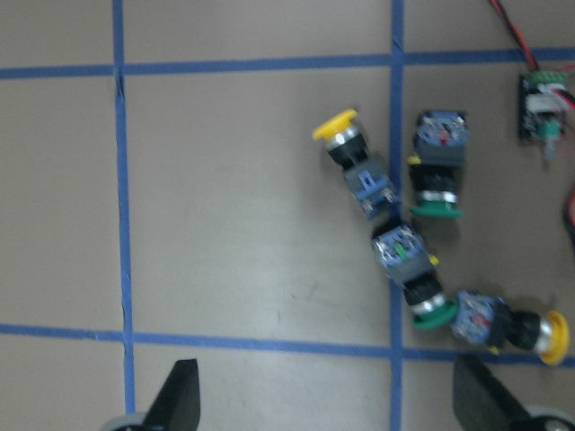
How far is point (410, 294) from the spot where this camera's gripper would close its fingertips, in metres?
0.179

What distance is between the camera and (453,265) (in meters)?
0.342

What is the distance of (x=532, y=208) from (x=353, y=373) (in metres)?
0.199

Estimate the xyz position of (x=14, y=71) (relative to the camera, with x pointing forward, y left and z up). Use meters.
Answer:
(0.380, 0.252, 0.134)

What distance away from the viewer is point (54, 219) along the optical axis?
1.265ft

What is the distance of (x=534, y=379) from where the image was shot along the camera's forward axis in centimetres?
34.0

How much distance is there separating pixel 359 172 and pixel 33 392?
1.230 ft

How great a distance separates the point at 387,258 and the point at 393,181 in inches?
2.59

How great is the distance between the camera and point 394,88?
13.30 inches

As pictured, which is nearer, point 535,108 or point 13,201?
point 535,108

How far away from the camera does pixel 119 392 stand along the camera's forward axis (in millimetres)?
390

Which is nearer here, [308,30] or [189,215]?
[308,30]

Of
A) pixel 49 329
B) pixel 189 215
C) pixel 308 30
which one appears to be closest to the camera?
pixel 308 30

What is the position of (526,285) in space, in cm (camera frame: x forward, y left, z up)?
(33.6, -19.1, -5.6)

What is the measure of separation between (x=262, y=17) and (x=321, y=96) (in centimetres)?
8.2

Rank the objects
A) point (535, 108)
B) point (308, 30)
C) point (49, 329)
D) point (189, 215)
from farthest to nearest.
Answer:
point (49, 329) → point (189, 215) → point (308, 30) → point (535, 108)

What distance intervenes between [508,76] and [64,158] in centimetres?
38.6

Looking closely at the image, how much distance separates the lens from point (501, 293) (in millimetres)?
339

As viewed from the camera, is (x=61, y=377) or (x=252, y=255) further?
(x=61, y=377)

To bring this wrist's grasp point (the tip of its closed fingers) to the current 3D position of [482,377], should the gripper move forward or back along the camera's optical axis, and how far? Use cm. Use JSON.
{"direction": "back", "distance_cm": 3.5}

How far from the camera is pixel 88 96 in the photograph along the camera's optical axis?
14.66 inches

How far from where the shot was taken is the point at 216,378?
1.234ft

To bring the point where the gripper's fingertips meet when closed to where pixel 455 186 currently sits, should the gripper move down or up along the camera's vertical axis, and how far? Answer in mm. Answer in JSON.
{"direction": "up", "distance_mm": 81}

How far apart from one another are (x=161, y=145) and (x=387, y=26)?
21.4 centimetres

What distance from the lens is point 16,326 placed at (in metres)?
0.401

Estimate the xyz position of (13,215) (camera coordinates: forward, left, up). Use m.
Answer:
(0.391, 0.261, 0.001)

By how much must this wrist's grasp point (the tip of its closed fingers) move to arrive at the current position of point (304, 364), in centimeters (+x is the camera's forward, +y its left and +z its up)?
(20.4, 0.0, -7.1)
